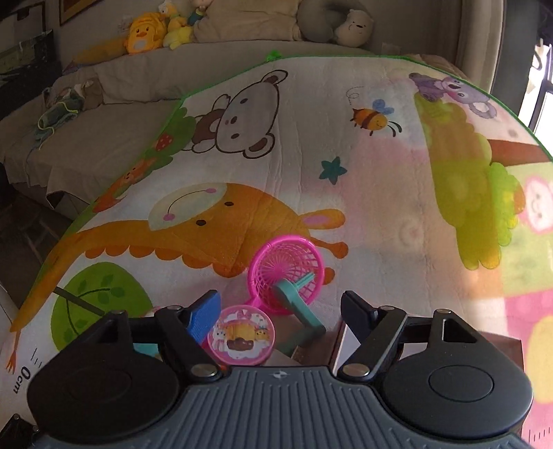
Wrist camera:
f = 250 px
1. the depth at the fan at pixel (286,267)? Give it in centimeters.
25.2 centimeters
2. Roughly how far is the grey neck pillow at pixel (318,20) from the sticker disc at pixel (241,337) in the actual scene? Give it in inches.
42.8 inches
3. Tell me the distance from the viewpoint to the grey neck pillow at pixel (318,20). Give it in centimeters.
74.8 centimeters
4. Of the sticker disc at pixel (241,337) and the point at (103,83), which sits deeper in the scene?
the point at (103,83)
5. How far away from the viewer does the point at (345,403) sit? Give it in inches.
1.7 inches
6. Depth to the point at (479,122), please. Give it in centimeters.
28.0 centimeters
